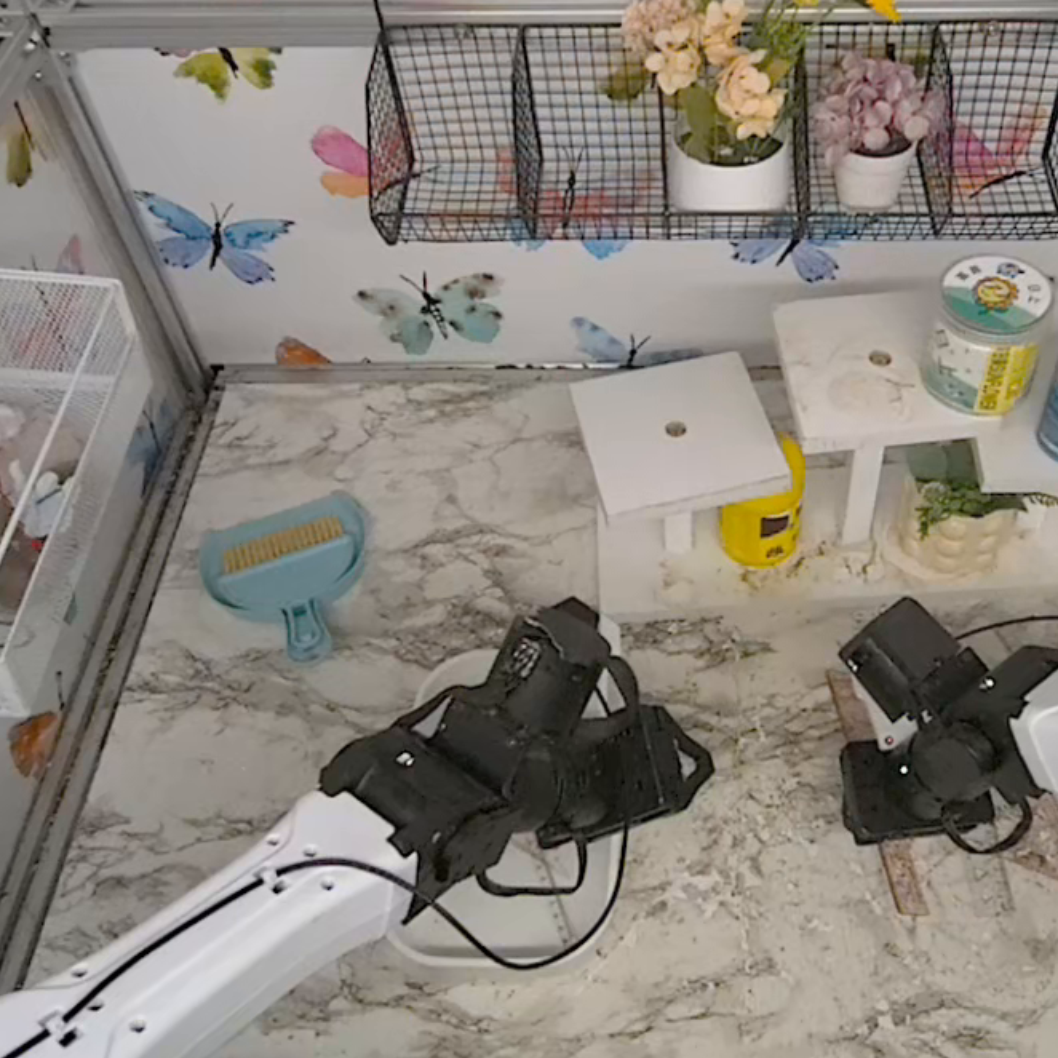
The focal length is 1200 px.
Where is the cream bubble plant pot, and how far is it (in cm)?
(959, 529), 100.2 cm
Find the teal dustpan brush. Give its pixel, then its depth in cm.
(286, 561), 107.1 cm
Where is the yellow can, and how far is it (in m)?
(761, 532), 1.021 m
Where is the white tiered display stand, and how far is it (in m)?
(841, 483), 1.030 m
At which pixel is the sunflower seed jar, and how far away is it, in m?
(983, 361), 0.846 m
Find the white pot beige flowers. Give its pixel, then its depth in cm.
(716, 165), 92.3 cm
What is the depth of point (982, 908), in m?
0.890
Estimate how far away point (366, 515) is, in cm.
112.5
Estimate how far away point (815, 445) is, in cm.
88.3
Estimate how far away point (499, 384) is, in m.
1.242
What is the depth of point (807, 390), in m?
0.912
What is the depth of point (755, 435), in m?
0.972
